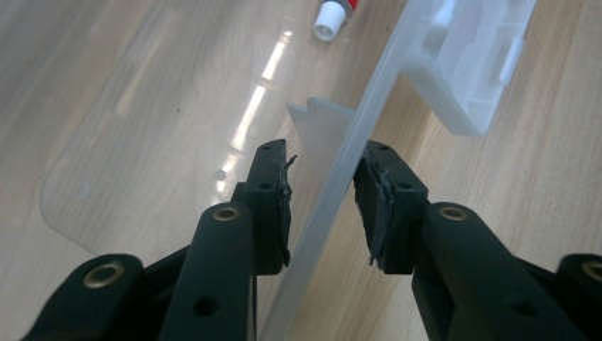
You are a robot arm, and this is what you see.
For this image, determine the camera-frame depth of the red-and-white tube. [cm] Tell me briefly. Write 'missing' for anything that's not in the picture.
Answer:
Around 17.0 cm.
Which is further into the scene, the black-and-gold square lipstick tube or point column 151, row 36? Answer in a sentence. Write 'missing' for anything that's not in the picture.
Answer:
missing
